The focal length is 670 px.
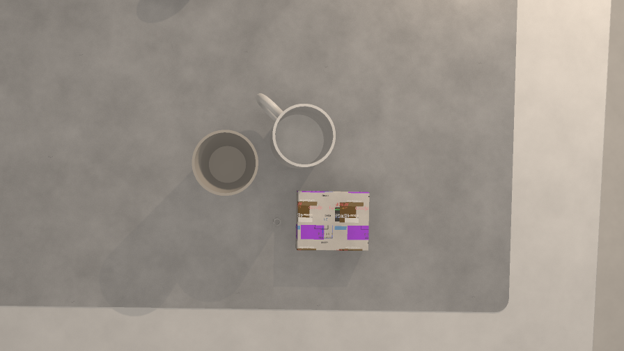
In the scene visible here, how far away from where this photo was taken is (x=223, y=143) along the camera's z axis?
2.628 ft

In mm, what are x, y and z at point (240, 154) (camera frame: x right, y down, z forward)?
(-88, -25, 823)

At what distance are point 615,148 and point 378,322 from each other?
1.067m

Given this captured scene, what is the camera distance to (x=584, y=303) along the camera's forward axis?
0.869m

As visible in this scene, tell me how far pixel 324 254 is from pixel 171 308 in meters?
0.199

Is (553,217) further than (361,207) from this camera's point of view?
Yes

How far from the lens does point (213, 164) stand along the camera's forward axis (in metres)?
0.819

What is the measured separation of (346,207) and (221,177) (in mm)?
158

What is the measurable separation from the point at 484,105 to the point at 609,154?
934 millimetres

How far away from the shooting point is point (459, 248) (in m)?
0.853

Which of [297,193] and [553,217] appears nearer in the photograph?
[297,193]

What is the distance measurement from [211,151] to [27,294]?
11.01 inches

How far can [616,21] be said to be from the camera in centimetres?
164.3

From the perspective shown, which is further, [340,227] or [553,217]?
[553,217]

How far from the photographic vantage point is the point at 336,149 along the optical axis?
2.750 feet

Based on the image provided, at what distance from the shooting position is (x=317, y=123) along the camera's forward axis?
2.730 feet

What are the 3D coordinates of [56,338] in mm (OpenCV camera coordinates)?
(-309, 196, 805)

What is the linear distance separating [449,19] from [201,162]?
364 millimetres

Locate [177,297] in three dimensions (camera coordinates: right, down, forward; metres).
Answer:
(-0.164, 0.149, 0.818)

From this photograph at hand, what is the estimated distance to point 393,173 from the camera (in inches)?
33.27

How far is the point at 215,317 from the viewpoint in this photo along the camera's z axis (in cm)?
82.4
